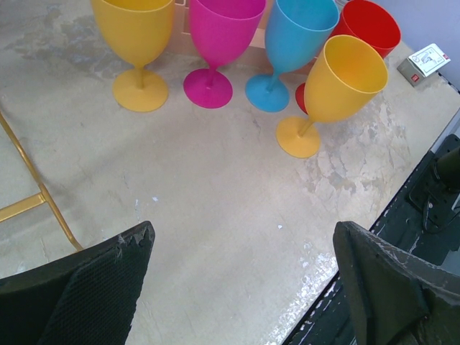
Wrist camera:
If this photo were mirrored horizontally, which would appear on the left, the blue goblet at pixel column 298, row 36 or the pink goblet at pixel column 224, row 19?

the blue goblet

If the image were spun a whole turn in its own plane, would the pink goblet at pixel column 224, row 19 lie to the left or right of the yellow goblet at pixel column 338, row 97?

left

In a Cartesian frame with y pointing up over the image, would subtracting the y of the yellow goblet at pixel column 338, row 97 from the y of the pink goblet at pixel column 224, row 19 give a negative or positive number?

positive

Turning the camera which way, right or left, would fail to move the yellow goblet at pixel column 338, row 97 toward the centre of the frame?

left

